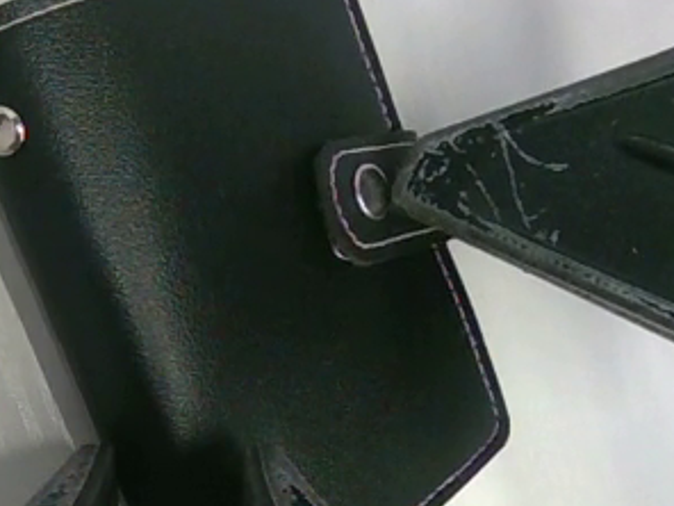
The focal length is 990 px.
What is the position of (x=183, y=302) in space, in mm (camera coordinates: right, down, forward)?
(-24, 8, 149)

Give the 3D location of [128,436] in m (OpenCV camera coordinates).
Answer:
(-0.031, 0.028, 0.144)

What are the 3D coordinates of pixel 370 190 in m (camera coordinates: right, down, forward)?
(0.005, -0.010, 0.173)

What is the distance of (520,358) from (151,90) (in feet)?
0.380

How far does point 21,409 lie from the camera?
0.140m

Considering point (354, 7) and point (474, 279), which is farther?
point (474, 279)

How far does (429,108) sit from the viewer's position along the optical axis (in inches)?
8.72

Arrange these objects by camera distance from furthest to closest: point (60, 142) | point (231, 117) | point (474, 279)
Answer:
point (474, 279) → point (231, 117) → point (60, 142)

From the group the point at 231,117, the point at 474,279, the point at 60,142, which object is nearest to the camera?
the point at 60,142

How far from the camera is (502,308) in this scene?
0.229 meters

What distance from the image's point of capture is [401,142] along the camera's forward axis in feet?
0.595

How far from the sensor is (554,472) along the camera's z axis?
0.764ft

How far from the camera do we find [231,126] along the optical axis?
0.529 feet

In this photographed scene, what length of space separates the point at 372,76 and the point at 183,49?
0.044 metres

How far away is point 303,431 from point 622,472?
12.2 cm

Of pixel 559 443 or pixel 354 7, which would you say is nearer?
pixel 354 7

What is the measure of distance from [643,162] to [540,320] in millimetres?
82

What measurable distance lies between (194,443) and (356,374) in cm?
3.6

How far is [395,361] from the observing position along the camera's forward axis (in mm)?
179

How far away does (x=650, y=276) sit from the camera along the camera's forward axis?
16.0cm

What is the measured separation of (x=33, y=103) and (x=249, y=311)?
0.153 feet

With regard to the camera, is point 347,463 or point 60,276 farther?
point 347,463

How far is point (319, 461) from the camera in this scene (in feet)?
0.531
